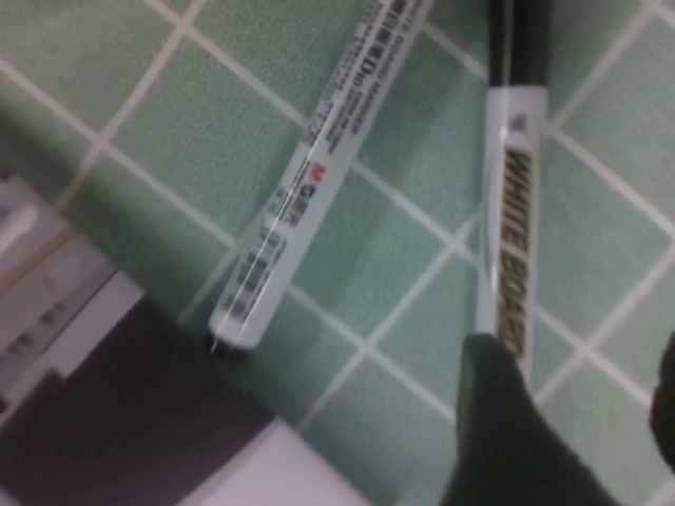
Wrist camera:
How much more depth does the surface at (375, 156) have than the surface at (467, 488)? Close to 11.6 centimeters.
How far off is the green checked cloth at pixel (348, 264) from whoever took this picture? Roughly 18.7 centimeters.
What's the range from the camera to the surface at (324, 147)? About 16.9 centimeters.
